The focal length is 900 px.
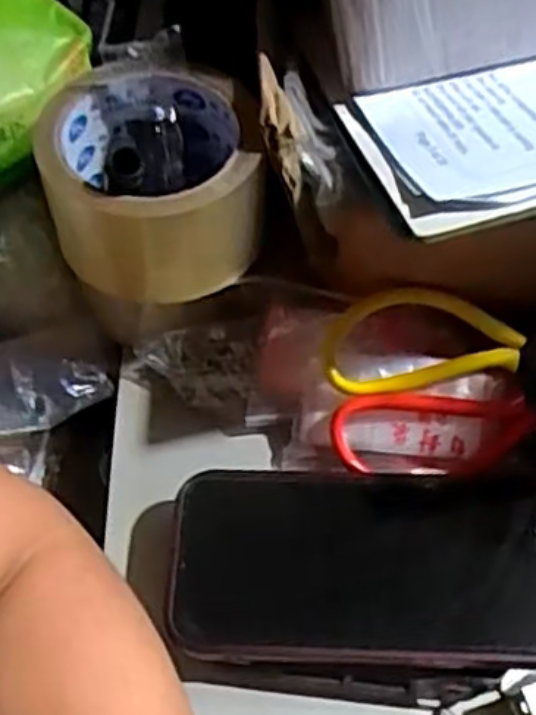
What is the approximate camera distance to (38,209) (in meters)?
0.455

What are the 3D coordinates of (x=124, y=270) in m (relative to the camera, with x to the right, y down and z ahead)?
(-0.061, -0.036, 0.389)

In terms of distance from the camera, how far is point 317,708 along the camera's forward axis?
35.6 centimetres

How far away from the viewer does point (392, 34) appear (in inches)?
14.74

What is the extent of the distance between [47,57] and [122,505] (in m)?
0.204

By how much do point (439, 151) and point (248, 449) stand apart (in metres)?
0.160

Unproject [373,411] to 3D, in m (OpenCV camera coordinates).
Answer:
(0.047, 0.024, 0.402)

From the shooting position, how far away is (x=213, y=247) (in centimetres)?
38.4

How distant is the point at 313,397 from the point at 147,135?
5.50 inches

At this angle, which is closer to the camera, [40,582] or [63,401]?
[40,582]

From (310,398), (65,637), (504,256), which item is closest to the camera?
(65,637)

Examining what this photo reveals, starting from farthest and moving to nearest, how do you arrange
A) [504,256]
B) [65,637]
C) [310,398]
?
1. [310,398]
2. [504,256]
3. [65,637]

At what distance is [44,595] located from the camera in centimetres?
30.5

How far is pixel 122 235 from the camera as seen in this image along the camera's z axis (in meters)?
0.370

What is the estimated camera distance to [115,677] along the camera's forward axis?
0.977 ft

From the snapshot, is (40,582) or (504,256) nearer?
(40,582)

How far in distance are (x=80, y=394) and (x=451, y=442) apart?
0.180 metres

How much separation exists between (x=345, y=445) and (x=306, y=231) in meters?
0.095

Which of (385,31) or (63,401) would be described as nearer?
(385,31)

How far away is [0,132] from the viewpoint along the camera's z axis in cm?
41.2

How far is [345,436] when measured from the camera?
0.401 metres

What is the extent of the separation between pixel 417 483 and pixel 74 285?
193 millimetres

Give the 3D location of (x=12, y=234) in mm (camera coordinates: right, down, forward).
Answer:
(-126, -60, 453)
